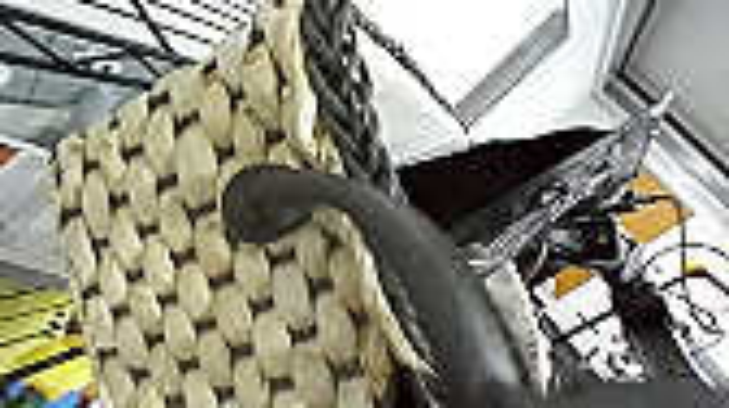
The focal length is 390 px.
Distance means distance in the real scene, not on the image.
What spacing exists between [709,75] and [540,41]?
4.912 ft

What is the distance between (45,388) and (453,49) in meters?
1.363

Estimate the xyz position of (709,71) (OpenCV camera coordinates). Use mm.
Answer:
(2165, -887, 2385)

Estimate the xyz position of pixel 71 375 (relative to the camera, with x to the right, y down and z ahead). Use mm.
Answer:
(-447, 250, 599)

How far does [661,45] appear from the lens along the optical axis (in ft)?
8.619

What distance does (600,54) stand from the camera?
253.6 cm

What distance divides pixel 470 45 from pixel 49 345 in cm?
141.0

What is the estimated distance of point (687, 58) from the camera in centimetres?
247.6

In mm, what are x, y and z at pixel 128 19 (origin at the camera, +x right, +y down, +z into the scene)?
(-367, -310, 613)

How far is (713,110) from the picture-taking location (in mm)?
2605

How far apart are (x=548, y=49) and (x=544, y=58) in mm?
68

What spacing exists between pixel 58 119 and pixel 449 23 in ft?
3.373

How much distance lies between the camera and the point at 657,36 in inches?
102.68

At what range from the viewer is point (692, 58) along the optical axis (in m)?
2.443

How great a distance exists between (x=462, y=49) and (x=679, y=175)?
2.766 m

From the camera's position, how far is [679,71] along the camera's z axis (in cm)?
265.4

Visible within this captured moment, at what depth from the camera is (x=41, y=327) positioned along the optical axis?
0.562 m

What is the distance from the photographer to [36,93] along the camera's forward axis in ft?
1.815
